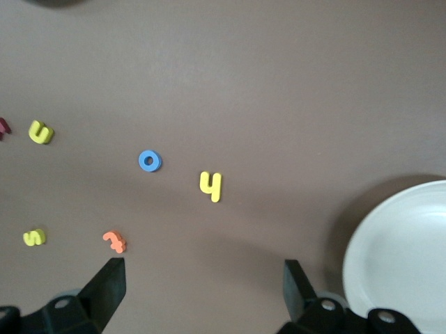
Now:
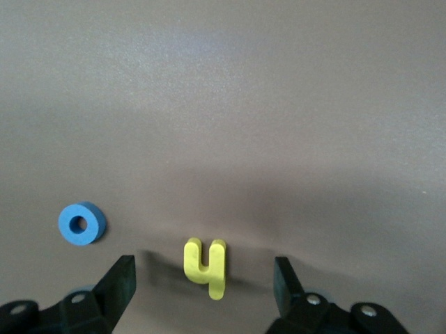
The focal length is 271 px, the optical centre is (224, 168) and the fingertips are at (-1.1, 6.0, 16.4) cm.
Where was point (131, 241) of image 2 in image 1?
[174, 171]
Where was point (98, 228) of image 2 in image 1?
[158, 163]
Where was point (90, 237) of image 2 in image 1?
[154, 168]
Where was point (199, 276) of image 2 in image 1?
[206, 189]
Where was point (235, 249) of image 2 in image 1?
[227, 179]
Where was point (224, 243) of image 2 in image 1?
[221, 175]
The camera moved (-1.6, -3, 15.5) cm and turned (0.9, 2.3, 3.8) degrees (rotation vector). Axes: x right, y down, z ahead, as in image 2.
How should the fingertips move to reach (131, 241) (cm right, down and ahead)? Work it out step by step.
In image 1: (174, 171)
Lens distortion: small
Without the rotation = (174, 171) rotated by (-0.9, -2.3, -3.8) degrees = (163, 179)
Shift in y = 179 - 241 = -62 px
Pixels from centre = 179 - 168 = 11 px
Depth = (focal length · move down - pixels from centre · move ahead) / shift = (271 · (-3) - 11 · 15.5) / (-62) = (-813 - 170.5) / (-62) = -983.5 / (-62) = 15.9 cm
Right of the camera = (x - centre x) · depth / focal length = (131 - 224) · 15.9 / 271 = -5.5 cm
Down from the camera = (y - centre y) · depth / focal length = (241 - 168) · 15.9 / 271 = 4.3 cm
Offset = (right, down, depth) - fingertips = (-5.5, 4.3, 15.9) - (-1.1, 6.0, 16.4) = (-4.4, -1.7, -0.5) cm
If I closed now, would that point be between the fingertips? maybe
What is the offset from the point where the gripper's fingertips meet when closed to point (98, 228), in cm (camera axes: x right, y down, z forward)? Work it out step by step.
In image 1: (158, 163)
Lens distortion: small
Without the rotation = (158, 163) rotated by (-0.9, -2.3, -3.8) degrees = (146, 172)
Shift in y = 172 - 228 = -56 px
Pixels from centre = 172 - 168 = 4 px
Depth = (focal length · move down - pixels from centre · move ahead) / shift = (271 · (-3) - 4 · 15.5) / (-56) = (-813 - 62) / (-56) = -875 / (-56) = 15.6 cm
Right of the camera = (x - centre x) · depth / focal length = (98 - 224) · 15.6 / 271 = -7.3 cm
Down from the camera = (y - centre y) · depth / focal length = (228 - 168) · 15.6 / 271 = 3.5 cm
Offset = (right, down, depth) - fingertips = (-7.3, 3.5, 15.6) - (-1.1, 6.0, 16.4) = (-6.2, -2.5, -0.8) cm
If I closed now, would that point be between the fingertips? no
